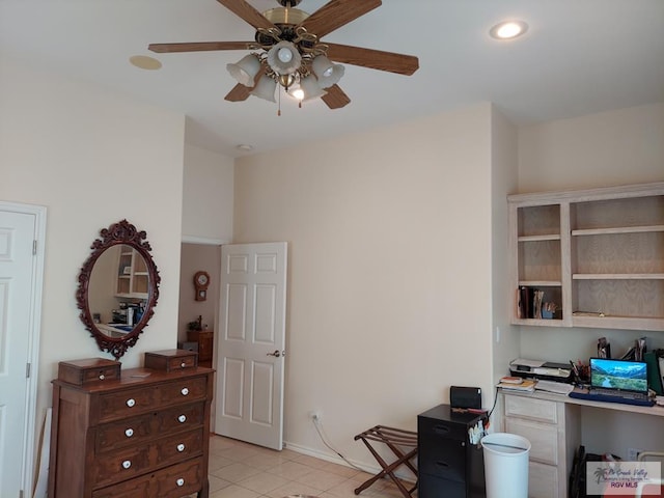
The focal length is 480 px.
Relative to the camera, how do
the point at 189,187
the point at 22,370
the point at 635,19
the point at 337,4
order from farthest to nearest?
the point at 189,187 > the point at 22,370 > the point at 635,19 > the point at 337,4

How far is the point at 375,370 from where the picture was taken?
4078mm

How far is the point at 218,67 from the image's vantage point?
309 centimetres

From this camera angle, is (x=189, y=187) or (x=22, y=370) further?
(x=189, y=187)

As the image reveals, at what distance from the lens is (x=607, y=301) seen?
372 centimetres

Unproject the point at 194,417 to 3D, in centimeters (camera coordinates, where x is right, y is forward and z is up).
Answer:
(-97, 336, -119)

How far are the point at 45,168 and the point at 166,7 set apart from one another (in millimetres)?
1443

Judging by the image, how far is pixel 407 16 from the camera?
8.02 feet

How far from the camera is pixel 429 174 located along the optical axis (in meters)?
3.89

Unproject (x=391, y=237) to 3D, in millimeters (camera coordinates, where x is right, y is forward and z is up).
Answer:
(509, 4066, 102)

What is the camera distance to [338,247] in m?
4.40

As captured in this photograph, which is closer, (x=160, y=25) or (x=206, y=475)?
(x=160, y=25)

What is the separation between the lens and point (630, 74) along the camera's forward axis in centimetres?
312

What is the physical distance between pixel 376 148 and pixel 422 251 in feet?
3.38

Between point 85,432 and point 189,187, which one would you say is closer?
point 85,432

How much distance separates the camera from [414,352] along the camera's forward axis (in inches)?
152

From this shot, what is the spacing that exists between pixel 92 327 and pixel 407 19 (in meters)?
2.78

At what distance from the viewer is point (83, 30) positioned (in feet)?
8.67

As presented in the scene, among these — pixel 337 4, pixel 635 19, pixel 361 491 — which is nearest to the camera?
pixel 337 4

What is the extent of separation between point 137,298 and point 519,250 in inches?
120

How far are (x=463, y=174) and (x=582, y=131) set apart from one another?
113cm

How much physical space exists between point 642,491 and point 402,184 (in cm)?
267

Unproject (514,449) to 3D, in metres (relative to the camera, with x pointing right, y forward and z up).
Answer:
(1.24, 3.25, -1.37)
